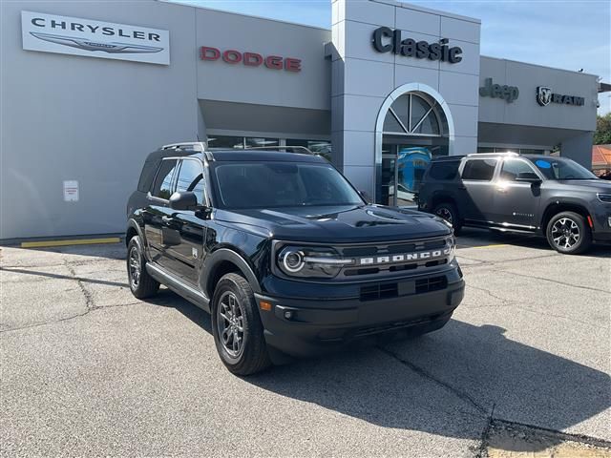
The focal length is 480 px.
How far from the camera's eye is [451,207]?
1205cm

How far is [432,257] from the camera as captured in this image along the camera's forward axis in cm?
398

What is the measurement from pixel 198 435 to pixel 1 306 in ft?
14.5

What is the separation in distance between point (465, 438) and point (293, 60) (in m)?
14.0

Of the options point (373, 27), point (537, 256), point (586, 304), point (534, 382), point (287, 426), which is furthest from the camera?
point (373, 27)

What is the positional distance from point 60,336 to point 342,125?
38.8ft

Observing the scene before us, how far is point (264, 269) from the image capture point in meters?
3.62

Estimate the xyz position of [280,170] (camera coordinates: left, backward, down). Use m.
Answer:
(0.27, -5.11, -0.62)

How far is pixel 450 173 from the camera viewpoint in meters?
12.1

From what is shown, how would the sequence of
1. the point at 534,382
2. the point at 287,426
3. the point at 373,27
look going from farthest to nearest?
the point at 373,27 → the point at 534,382 → the point at 287,426

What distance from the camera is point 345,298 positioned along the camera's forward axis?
136 inches

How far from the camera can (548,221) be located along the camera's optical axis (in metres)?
9.89

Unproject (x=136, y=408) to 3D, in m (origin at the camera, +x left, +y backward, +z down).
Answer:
(1.21, -3.46, 1.29)

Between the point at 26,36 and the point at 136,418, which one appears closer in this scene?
the point at 136,418

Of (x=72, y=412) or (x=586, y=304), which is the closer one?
(x=72, y=412)

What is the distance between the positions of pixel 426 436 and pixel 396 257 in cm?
128

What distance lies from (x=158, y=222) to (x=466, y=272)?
509 centimetres

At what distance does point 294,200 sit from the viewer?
4.84 meters

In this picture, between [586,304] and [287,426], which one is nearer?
[287,426]

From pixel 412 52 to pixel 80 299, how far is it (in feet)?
44.9

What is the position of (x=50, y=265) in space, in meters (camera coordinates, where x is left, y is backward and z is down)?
(4.73, -8.95, 0.68)

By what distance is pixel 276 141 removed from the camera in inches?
691

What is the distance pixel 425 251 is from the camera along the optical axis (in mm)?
3918
